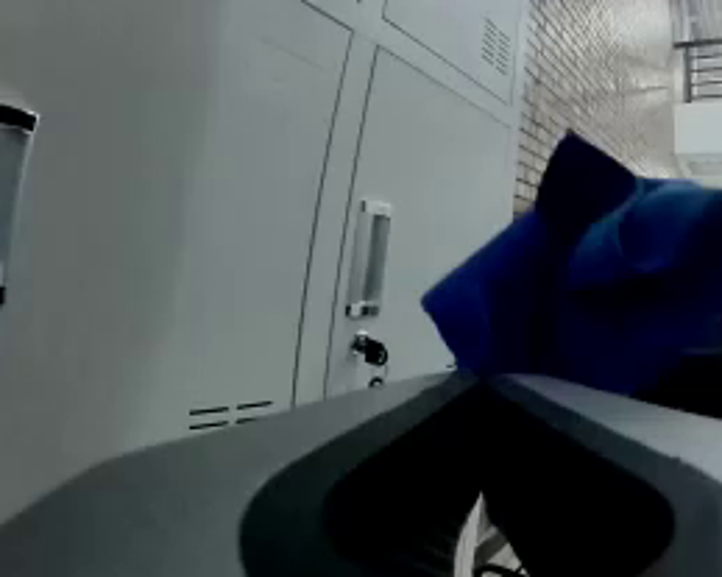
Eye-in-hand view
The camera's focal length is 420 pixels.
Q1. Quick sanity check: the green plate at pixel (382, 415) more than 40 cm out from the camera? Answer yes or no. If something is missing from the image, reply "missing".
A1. missing

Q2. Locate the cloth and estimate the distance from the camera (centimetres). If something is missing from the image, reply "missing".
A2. (592, 266), 12.3 cm

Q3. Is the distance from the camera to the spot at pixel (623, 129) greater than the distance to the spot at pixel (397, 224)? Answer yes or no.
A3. yes

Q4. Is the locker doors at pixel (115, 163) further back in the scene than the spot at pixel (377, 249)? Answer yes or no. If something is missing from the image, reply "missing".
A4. no

